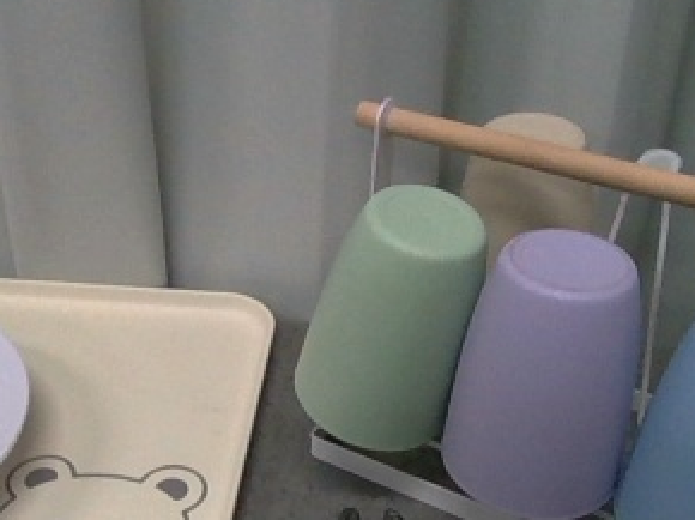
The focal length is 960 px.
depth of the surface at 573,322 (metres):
0.362
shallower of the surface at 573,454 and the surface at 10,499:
surface at 573,454
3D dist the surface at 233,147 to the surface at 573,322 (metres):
0.285
